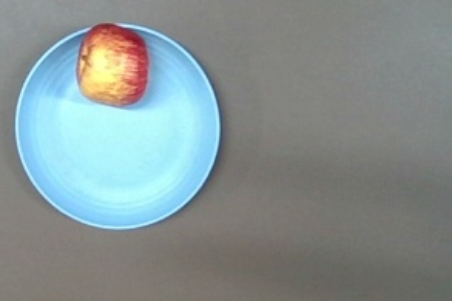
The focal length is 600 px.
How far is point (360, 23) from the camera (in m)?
0.581
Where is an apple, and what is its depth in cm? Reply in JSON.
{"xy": [111, 67], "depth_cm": 53.5}
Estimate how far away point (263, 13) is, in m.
0.583
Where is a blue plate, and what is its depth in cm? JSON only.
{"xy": [119, 167], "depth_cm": 61.5}
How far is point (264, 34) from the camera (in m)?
0.587
